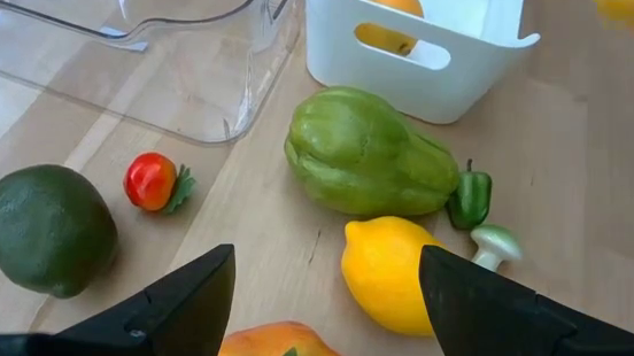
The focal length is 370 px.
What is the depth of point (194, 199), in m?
0.230
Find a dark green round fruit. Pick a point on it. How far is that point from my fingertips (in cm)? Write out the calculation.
Where the fingertips would meet: at (332, 260), depth ≈ 11.0 cm
Dark green round fruit: at (48, 227), depth ≈ 17.2 cm
Forward = object depth - fingertip depth = 17.2 - 11.0 = 6.2 cm
Right of the fingertips ≈ -12.6 cm
Down from the fingertips ≈ -0.4 cm
Total distance = √(forward² + right² + down²) = √(6.2² + (-12.6)² + (-0.4)²) = 14.0 cm
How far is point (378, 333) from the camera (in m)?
0.204
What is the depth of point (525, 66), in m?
0.301
